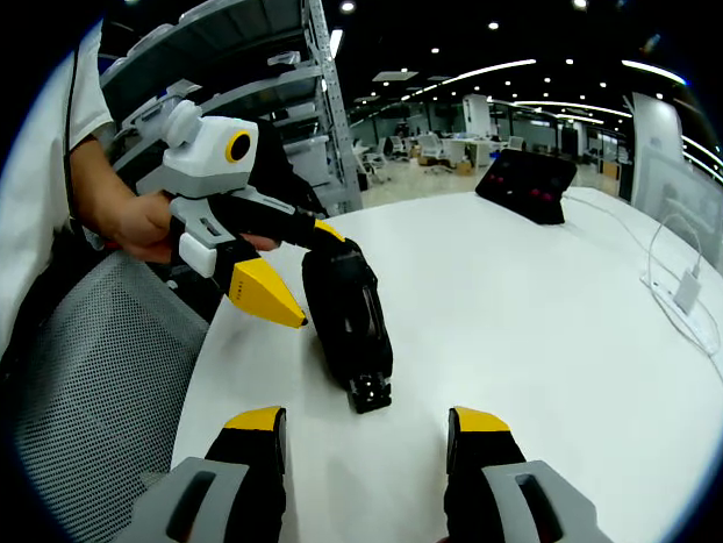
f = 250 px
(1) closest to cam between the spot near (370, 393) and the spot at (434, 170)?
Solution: The spot near (370, 393).
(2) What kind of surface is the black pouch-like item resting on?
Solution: It is resting on a smooth white tabletop.
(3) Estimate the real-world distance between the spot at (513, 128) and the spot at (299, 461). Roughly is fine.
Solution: 20 feet.
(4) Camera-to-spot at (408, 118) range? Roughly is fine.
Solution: 16 feet.
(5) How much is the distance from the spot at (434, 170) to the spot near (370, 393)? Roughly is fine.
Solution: 13 feet.
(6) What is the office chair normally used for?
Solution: Sitting on
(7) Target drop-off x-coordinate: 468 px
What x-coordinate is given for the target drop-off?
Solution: The target drop-off x-coordinate is 468 px.
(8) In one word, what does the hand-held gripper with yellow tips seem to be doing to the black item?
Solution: Grasping
